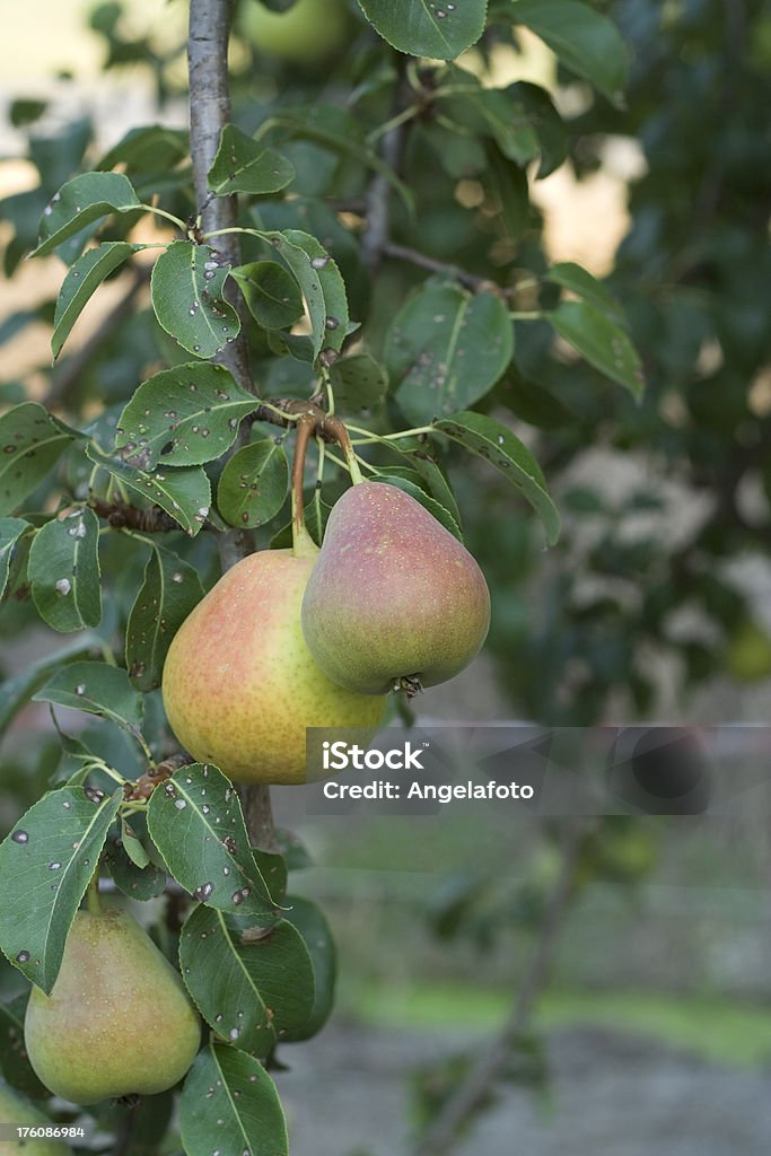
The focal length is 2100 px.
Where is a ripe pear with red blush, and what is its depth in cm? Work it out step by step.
Pixel: (255, 673)
Opposite edges: (253, 555), (257, 781)
Span in pixels = sqrt((257 - 253)**2 + (781 - 555)**2) = 226 px
True span ~ 7.6 cm
Depth = focal length * true span / span in pixels = 2100 * 7.6 / 226 = 70.6 cm
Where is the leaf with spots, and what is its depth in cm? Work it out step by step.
Pixel: (208, 841)
Opposite edges: (173, 776), (259, 921)
Span in pixels = sqrt((259 - 173)**2 + (921 - 776)**2) = 169 px
True span ~ 5.7 cm
Depth = focal length * true span / span in pixels = 2100 * 5.7 / 169 = 70.8 cm
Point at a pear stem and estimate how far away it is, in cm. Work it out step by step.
Pixel: (297, 487)
Opposite edges: (298, 557), (303, 414)
Span in pixels = sqrt((303 - 298)**2 + (557 - 414)**2) = 143 px
True span ~ 4.9 cm
Depth = focal length * true span / span in pixels = 2100 * 4.9 / 143 = 72.0 cm
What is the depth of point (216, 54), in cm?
78.7
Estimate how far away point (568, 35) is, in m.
1.00
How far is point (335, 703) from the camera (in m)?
0.70
